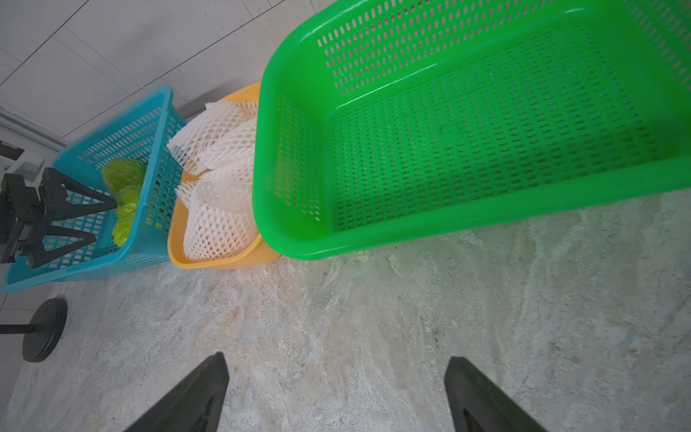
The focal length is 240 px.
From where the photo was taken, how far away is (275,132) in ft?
0.85

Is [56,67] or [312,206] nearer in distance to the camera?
[312,206]

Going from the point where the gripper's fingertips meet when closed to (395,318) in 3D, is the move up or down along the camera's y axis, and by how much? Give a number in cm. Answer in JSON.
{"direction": "down", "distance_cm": 3.3}

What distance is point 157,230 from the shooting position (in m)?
0.32

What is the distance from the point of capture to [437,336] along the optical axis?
22.1 cm

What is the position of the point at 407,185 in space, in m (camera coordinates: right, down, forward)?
(0.081, -0.045, 0.271)

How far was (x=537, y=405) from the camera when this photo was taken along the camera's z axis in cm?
18.2

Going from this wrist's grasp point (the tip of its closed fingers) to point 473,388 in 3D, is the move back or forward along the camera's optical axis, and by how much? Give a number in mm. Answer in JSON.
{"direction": "back", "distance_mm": 21}

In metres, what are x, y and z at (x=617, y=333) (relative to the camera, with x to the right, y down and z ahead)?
(0.207, 0.071, 0.177)

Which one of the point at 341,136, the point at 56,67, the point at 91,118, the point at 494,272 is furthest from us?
the point at 91,118

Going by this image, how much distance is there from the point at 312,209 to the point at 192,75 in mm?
419

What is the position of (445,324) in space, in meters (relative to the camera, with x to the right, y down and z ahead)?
(0.101, 0.082, 0.222)

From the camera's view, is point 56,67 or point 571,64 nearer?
point 571,64

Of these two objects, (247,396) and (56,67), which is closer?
(247,396)

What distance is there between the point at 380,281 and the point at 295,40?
27.5 cm

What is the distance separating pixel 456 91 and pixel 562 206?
20.4cm

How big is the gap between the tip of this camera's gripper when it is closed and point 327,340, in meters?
0.18

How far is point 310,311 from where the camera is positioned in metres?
0.28

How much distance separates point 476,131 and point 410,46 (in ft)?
0.41

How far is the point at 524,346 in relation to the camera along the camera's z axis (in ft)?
0.64

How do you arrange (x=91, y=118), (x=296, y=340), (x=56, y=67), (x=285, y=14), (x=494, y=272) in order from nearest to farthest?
(x=494, y=272)
(x=296, y=340)
(x=285, y=14)
(x=56, y=67)
(x=91, y=118)

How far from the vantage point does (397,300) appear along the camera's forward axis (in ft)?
0.81

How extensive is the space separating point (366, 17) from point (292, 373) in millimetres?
373

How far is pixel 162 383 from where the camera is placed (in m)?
0.34

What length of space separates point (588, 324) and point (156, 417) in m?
0.27

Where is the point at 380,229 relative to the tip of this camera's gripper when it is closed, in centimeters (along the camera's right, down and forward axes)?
(3.2, -5.0, 8.0)

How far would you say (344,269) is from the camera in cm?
27.9
